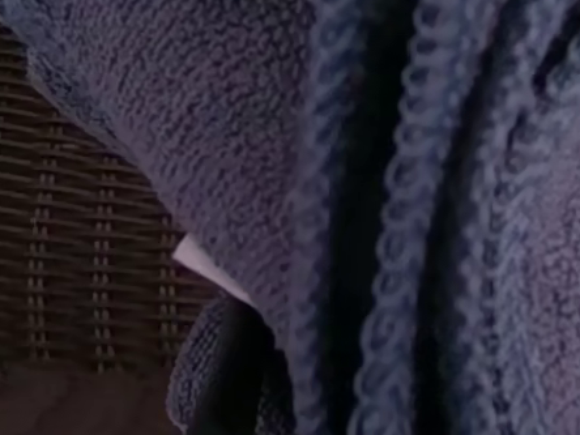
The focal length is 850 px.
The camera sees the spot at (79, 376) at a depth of 0.272 m.
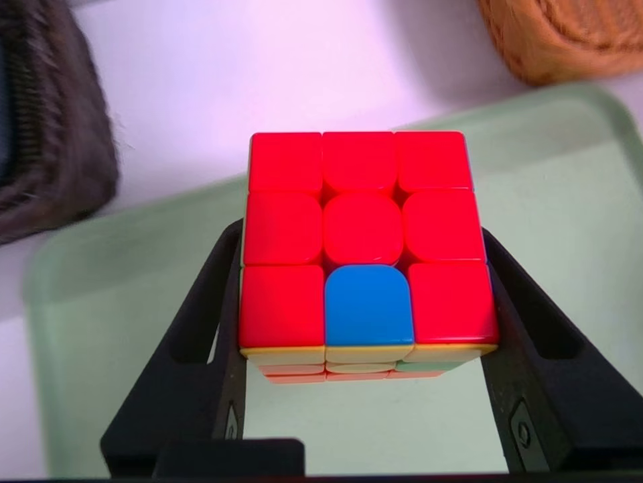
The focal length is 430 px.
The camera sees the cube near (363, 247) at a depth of 0.106 m.
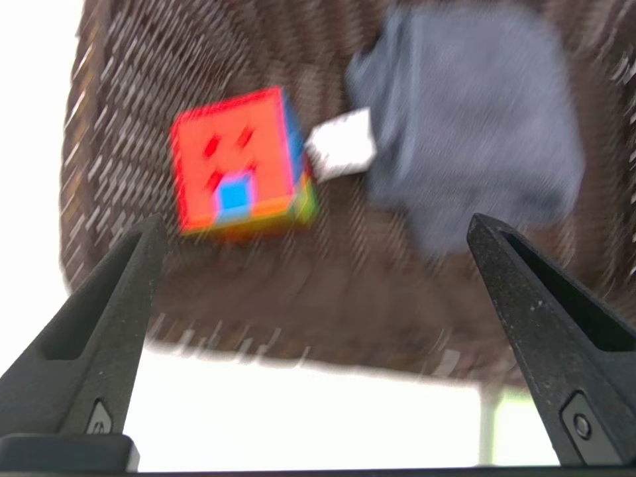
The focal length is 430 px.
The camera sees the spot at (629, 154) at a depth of 0.242 m.
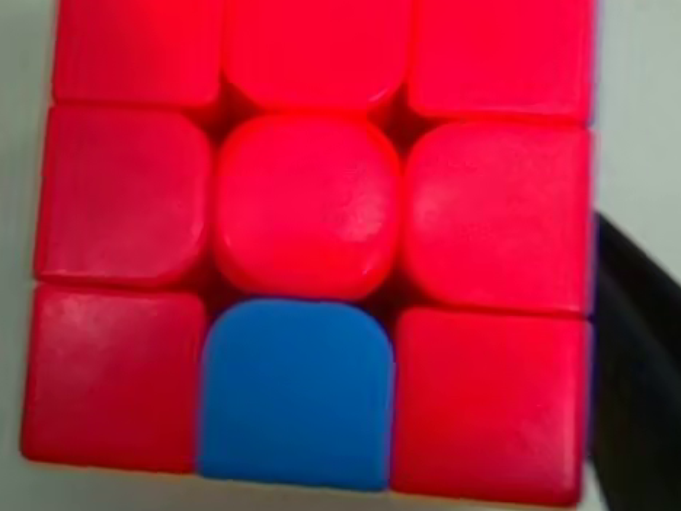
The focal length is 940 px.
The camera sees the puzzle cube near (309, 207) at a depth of 0.096 m.
